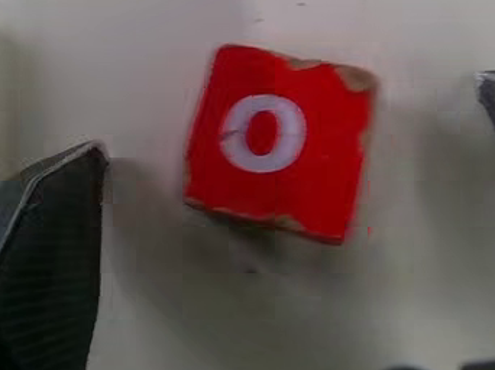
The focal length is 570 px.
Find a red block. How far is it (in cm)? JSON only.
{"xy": [281, 125], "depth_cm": 9.6}
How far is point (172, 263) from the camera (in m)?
0.104
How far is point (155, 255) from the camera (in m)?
0.104
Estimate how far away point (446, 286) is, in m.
0.098
